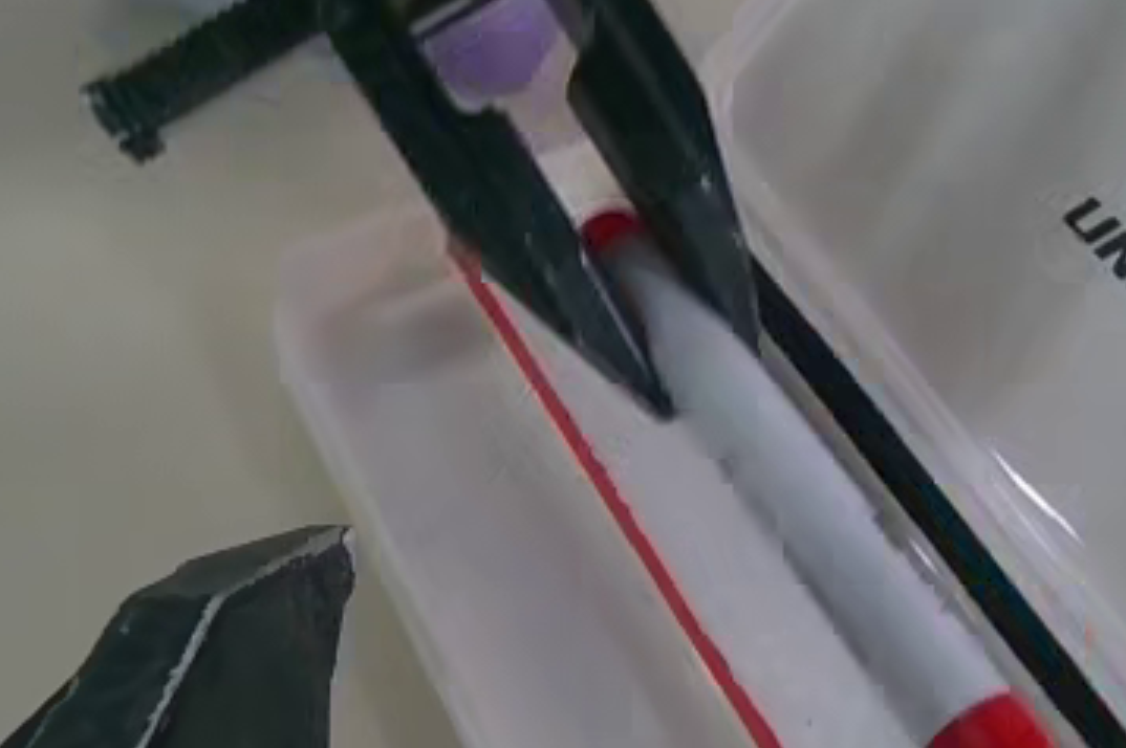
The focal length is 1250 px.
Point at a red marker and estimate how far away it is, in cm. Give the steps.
Location: (850, 561)
Edge pixels: (844, 638), (920, 583)
Size in the image = sqrt((920 - 844)**2 + (638 - 583)**2) = 94 px
True size ~ 1.2 cm
Distance from the camera = focal length * true size / size in the image = 1250 * 1.2 / 94 = 16.0 cm
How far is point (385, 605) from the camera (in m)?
0.210
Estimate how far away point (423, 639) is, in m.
0.206
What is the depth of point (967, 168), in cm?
21.6
